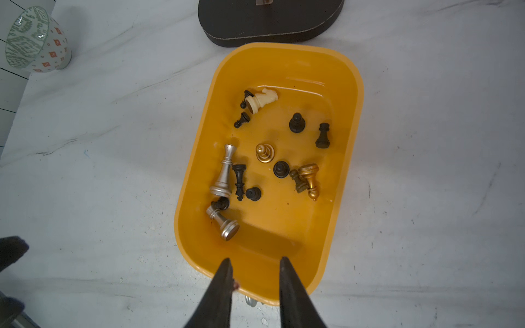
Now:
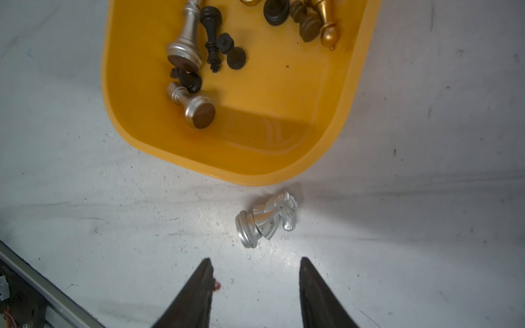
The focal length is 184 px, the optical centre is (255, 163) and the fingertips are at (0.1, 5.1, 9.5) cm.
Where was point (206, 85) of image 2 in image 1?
[232, 206]
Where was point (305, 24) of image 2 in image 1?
[298, 185]
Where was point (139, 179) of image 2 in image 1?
[174, 266]
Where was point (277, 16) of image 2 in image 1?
[281, 172]
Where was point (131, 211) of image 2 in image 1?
[164, 292]
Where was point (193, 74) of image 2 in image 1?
[224, 199]
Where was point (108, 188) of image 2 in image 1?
[144, 271]
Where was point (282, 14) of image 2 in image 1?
[285, 173]
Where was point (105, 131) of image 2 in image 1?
[147, 224]
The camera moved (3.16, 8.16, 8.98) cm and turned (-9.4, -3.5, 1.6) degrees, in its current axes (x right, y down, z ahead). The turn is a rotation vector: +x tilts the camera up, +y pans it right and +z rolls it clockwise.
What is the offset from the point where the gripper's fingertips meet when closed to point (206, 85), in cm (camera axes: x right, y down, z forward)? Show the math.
Same point in image 1: (232, 206)
Lens distortion: small, but non-square pixels can throw off triangulation
Depth by eye ≈ 17.4 cm
Right of the camera ≈ -4.6 cm
Down from the camera ≈ -6.9 cm
Offset = (right, down, depth) - fingertips = (-4.6, -6.9, 17.4) - (0.1, 5.1, 9.5) = (-4.7, -12.0, 7.9) cm
Between the fingers? no
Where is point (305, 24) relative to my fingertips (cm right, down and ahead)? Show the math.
Same point in image 1: (298, 185)
Lens distortion: small, but non-square pixels can throw off triangulation
Depth by eye ≈ 13.4 cm
Right of the camera ≈ 3.7 cm
Down from the camera ≈ -9.5 cm
Offset = (right, down, depth) - fingertips = (3.7, -9.5, 13.4) - (0.1, 5.1, 9.5) = (3.6, -14.6, 3.9) cm
Between the fingers? no
